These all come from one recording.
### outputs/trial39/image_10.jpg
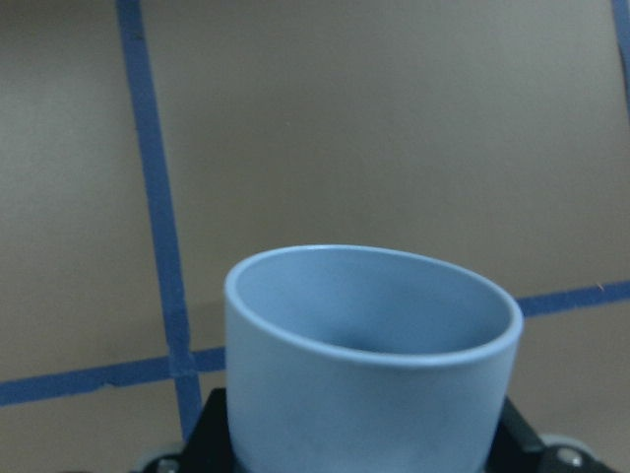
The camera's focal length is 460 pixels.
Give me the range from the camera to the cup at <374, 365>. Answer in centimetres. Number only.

10.4

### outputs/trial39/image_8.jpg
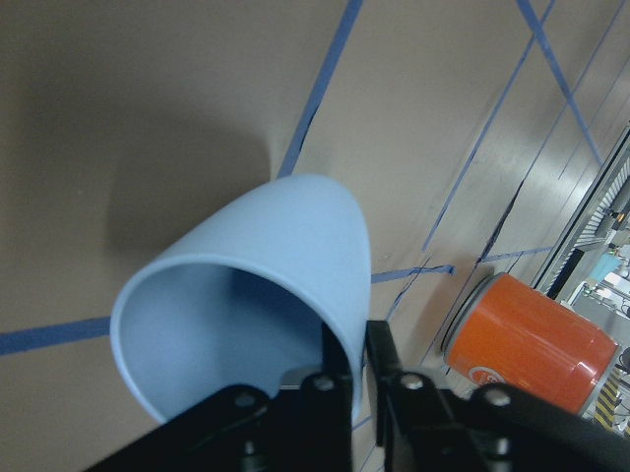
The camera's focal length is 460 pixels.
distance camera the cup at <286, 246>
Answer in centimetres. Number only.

14.1

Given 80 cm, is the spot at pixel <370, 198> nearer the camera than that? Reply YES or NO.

YES

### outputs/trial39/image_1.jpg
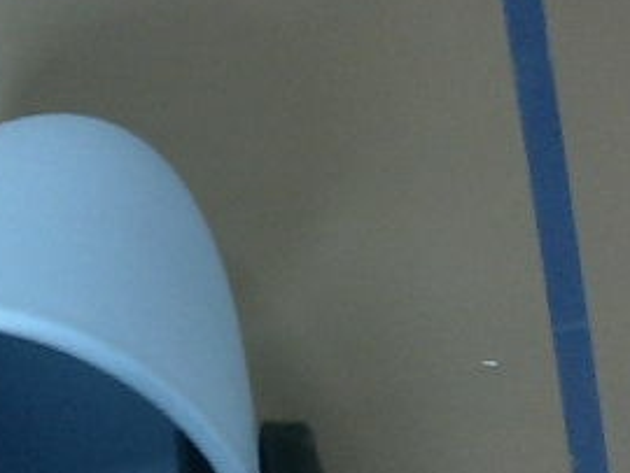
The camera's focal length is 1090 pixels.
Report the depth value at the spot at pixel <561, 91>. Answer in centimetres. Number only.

28.4

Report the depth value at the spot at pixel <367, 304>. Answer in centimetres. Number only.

28.7

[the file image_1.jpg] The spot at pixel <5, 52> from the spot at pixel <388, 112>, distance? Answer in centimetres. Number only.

9.7

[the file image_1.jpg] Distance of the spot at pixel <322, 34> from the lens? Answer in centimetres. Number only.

27.3

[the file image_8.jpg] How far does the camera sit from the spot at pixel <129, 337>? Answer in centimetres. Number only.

14.8

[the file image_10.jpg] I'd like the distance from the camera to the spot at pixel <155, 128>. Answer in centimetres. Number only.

20.3

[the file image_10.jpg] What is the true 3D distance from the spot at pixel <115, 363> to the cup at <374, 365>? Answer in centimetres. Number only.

14.0

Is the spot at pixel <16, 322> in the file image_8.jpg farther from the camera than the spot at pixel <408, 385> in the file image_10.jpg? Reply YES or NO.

YES

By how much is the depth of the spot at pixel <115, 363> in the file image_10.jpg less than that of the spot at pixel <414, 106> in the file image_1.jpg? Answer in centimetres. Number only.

8.1

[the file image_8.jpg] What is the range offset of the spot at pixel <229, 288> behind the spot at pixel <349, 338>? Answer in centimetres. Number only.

7.5

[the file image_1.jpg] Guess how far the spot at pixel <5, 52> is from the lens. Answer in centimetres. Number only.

26.3

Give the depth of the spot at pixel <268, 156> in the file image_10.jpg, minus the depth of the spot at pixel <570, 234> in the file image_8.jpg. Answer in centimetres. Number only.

-97.5

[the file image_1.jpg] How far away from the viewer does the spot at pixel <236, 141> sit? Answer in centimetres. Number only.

27.5

